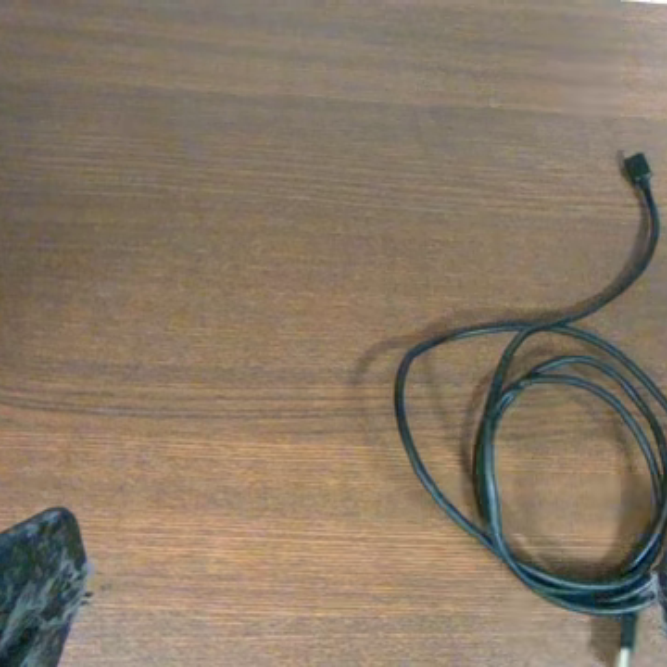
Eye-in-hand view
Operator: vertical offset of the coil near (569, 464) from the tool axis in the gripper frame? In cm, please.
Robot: Down: 16 centimetres.
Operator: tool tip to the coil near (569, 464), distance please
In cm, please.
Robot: About 30 centimetres.
